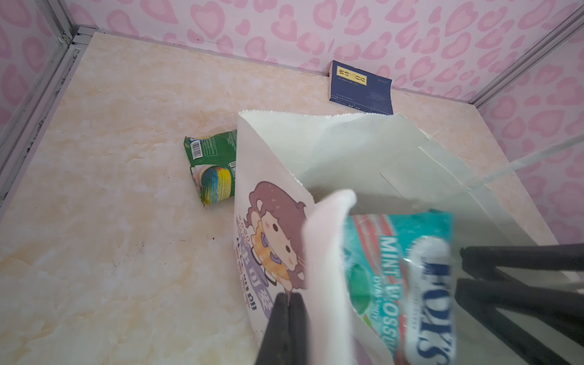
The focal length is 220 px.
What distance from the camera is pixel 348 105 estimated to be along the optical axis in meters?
0.576

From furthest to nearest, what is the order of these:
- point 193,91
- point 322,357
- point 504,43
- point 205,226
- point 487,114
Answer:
point 487,114, point 504,43, point 193,91, point 205,226, point 322,357

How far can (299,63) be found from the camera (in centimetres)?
61.0

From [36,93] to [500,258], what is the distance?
68.3cm

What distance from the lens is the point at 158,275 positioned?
0.996 ft

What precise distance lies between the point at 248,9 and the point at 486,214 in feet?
1.829

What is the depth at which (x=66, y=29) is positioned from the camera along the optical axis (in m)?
0.451

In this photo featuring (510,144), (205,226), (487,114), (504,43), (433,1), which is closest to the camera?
(205,226)

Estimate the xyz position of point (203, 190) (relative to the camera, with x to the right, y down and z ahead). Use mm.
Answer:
(-141, 11, 349)

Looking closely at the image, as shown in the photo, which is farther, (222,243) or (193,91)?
(193,91)

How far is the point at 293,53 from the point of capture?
23.00 inches

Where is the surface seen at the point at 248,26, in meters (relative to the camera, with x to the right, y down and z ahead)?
(-0.103, -0.347, 0.516)

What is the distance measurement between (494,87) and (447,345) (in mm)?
926

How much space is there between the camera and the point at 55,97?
1.252 feet

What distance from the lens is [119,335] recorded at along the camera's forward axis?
0.873 feet

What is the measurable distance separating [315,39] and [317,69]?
0.256 ft

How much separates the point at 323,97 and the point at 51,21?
0.594 meters

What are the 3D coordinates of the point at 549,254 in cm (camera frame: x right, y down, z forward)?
(13.2, 3.4, 11.7)

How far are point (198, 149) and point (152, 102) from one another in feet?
0.475

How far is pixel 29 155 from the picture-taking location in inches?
12.78

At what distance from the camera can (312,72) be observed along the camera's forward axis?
622mm

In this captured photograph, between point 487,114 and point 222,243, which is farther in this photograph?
point 487,114

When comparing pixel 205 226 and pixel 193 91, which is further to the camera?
pixel 193 91
